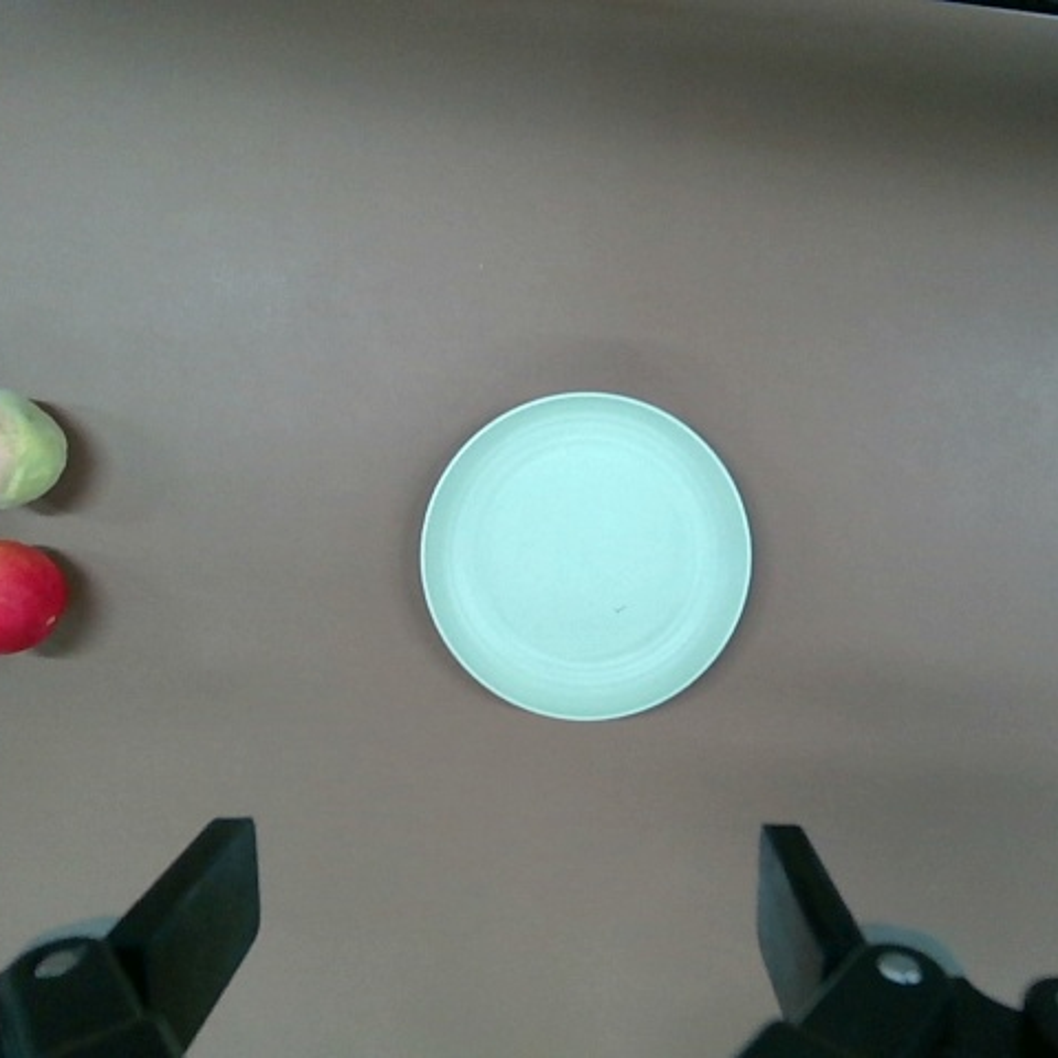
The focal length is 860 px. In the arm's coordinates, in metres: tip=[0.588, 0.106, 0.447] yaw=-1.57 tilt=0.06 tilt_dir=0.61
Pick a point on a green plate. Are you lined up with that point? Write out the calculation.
Green plate: pixel (583, 545)
Where the gripper would land: (573, 578)
Error right in the picture: about 0.006 m
Error up in the picture: about 0.023 m
Picture right, in the arm's axes = (cos(yaw), sin(yaw)) = (cos(-1.57), sin(-1.57)) = (0.001, -1.000)
Picture up, in the arm's axes = (-sin(yaw), cos(yaw)) = (1.000, 0.001)
Move = error right * picture right + error up * picture up = 0.006 * (0.001, -1.000) + 0.023 * (1.000, 0.001) = (0.023, -0.006) m
Target = tip + move = (0.588, 0.106) + (0.023, -0.006) = (0.611, 0.100) m
Length of the move = sqrt(0.023^2 + (-0.006)^2) = 0.024 m
Lined up (within 0.02 m)? 0.024 >= 0.02, so no
